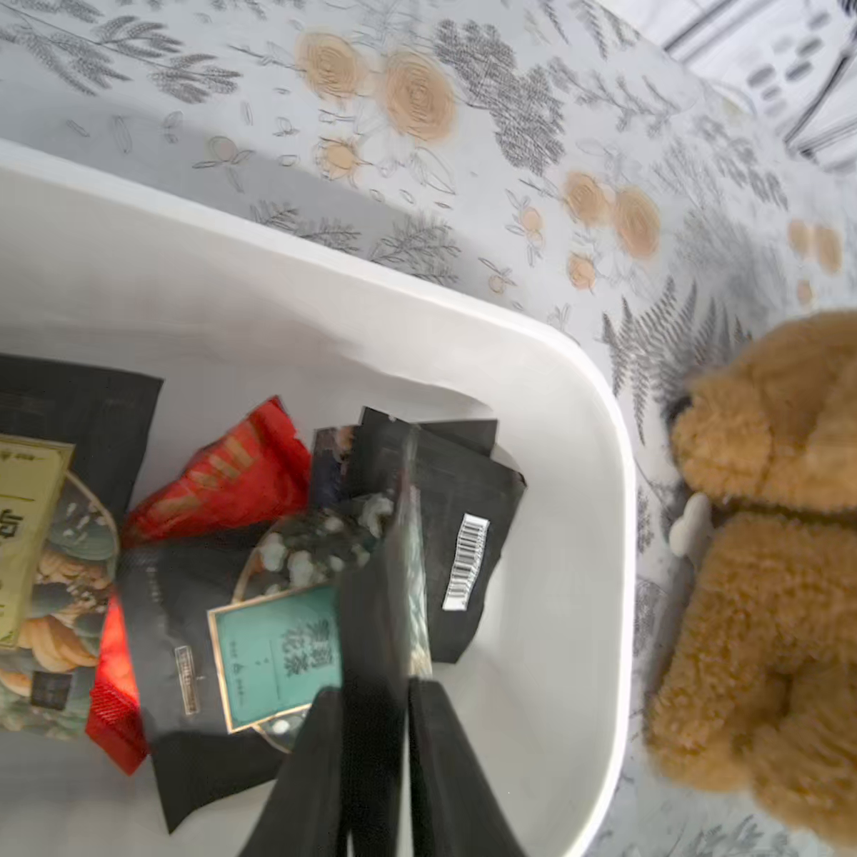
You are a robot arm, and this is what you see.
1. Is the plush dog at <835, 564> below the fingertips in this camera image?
No.
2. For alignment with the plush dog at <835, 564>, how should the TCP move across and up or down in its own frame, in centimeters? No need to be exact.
21 cm to the right, then 6 cm down.
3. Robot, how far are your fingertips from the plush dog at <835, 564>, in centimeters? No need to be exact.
24 cm.
